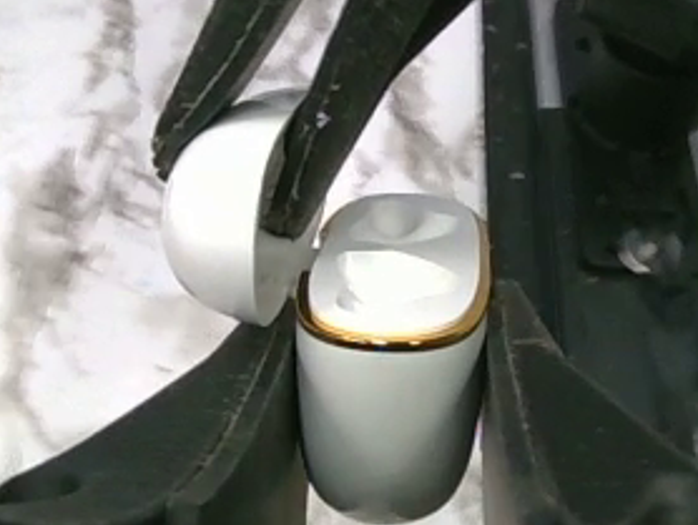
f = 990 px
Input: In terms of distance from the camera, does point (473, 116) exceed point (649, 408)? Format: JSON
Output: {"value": true}
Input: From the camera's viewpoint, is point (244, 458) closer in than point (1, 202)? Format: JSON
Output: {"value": true}
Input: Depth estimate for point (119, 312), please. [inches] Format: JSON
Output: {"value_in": 17.5}
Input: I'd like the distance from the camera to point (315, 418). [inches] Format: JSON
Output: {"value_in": 4.5}
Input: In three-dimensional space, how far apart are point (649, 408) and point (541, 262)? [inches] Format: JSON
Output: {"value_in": 3.5}
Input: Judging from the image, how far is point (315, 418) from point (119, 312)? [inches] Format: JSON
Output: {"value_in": 13.5}
